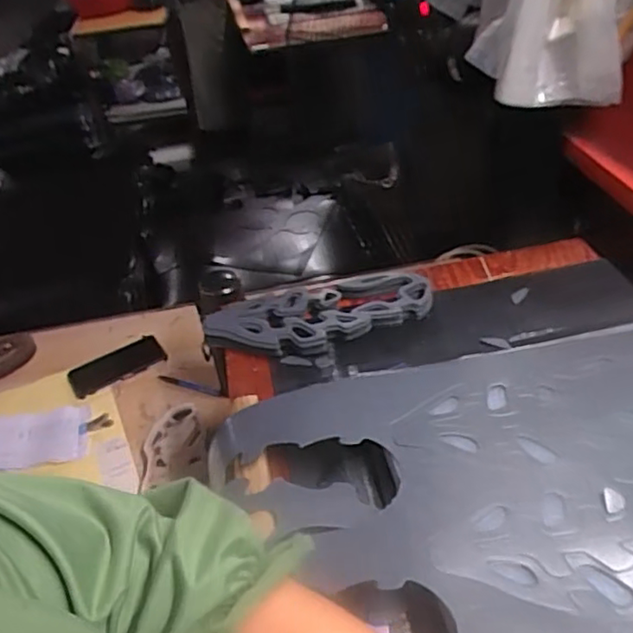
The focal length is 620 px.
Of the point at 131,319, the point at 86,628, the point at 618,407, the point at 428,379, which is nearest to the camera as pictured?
the point at 86,628

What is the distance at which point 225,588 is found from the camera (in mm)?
296

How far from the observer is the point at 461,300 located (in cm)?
79.0

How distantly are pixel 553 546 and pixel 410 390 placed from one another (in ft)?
0.639

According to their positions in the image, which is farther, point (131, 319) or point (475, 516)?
point (131, 319)

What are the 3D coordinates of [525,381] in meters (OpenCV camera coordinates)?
(0.205, 0.064, 0.608)

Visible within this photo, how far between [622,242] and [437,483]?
54.6 cm

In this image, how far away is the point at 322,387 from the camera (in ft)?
2.076

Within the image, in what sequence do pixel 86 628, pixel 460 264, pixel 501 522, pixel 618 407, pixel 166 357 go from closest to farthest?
pixel 86 628, pixel 501 522, pixel 618 407, pixel 460 264, pixel 166 357

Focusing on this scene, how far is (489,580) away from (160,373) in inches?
31.32

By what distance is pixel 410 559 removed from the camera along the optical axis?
18.64 inches

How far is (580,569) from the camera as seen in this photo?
1.514 feet

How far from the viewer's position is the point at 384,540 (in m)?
0.493

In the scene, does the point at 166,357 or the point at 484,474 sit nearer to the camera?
the point at 484,474

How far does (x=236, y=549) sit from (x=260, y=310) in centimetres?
49.5

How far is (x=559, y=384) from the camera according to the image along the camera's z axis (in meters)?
0.605

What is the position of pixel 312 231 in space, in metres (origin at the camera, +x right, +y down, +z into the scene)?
(-0.011, -0.232, 1.690)

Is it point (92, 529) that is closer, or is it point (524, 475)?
point (92, 529)

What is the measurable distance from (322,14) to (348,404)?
1.903 meters

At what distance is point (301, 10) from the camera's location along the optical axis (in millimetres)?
2230

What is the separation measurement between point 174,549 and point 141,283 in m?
1.438

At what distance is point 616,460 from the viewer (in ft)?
1.732

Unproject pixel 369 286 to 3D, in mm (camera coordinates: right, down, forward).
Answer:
(69, -39, 809)
